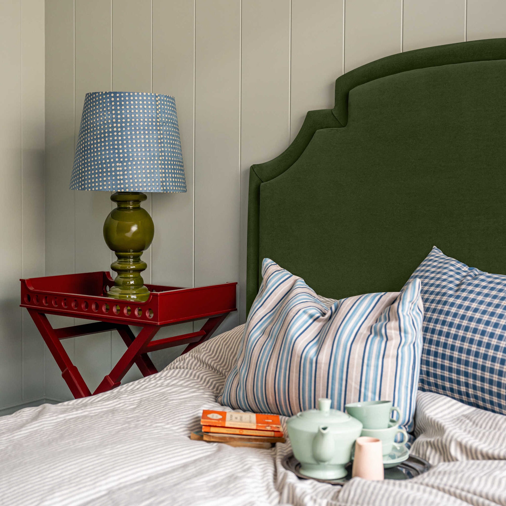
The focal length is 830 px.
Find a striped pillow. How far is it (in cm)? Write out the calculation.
Pixel: (326, 348)
Edge pixels: (238, 354), (420, 342)
Size in pixels = √((420 - 238)² + (354 - 342)²) = 182 px
Physical size ≈ 40.9 cm
Depth = focal length · physical size / size in pixels = 830 · 40.9 / 182 = 186.5 cm
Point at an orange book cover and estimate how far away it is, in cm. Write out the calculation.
Pixel: (241, 431)
Edge pixels: (202, 428), (281, 435)
Size in pixels = √((281 - 202)² + (435 - 428)²) = 79 px
Physical size ≈ 17.3 cm
Depth = focal length · physical size / size in pixels = 830 · 17.3 / 79 = 181.8 cm
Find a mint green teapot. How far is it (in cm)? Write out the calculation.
Pixel: (323, 440)
Edge pixels: (323, 399), (324, 478)
Size in pixels = √((324 - 323)² + (478 - 399)²) = 79 px
Physical size ≈ 15.1 cm
Depth = focal length · physical size / size in pixels = 830 · 15.1 / 79 = 158.6 cm
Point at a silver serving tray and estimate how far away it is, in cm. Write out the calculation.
Pixel: (389, 473)
Edge pixels: (285, 468), (430, 467)
Size in pixels = √((430 - 285)² + (468 - 467)²) = 145 px
Physical size ≈ 28.3 cm
Depth = focal length · physical size / size in pixels = 830 · 28.3 / 145 = 162.0 cm
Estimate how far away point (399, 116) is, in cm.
246.6
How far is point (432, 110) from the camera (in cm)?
240.2
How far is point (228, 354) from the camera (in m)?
2.327
